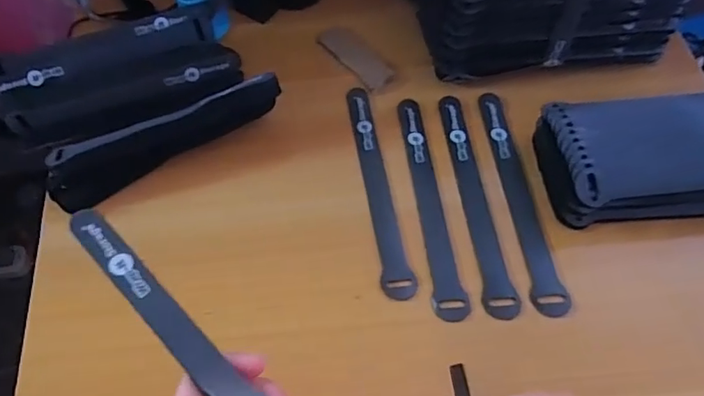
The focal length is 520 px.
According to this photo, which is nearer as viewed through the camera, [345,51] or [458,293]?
[458,293]

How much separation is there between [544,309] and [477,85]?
219 mm

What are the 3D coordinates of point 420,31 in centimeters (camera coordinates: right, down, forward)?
(6.8, -16.8, 53.8)

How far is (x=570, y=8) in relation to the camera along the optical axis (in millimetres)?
481

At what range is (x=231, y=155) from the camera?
47.9 centimetres

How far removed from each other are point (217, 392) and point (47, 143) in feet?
0.97

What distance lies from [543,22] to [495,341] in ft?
0.94

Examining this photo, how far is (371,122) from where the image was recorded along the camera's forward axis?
48.7 cm

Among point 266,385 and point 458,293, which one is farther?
point 458,293

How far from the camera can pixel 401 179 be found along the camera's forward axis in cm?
45.8

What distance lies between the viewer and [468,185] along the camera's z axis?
45.7 centimetres

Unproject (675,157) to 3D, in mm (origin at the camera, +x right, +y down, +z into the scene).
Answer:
(240, -30, 427)

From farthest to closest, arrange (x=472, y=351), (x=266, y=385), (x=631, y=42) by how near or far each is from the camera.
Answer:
(x=631, y=42) > (x=472, y=351) > (x=266, y=385)

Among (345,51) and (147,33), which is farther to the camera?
(345,51)

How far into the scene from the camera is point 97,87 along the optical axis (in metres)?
0.45

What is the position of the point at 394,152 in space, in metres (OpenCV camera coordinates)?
(0.037, -0.041, 0.471)

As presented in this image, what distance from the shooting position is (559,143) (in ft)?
1.36

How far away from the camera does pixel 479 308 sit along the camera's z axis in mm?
403

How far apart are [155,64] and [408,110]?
240mm

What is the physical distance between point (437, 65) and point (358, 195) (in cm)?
15.3

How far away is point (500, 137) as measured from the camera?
1.591 feet

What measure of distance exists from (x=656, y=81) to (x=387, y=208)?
0.947 ft

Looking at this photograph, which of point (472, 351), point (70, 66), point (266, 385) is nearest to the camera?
point (266, 385)
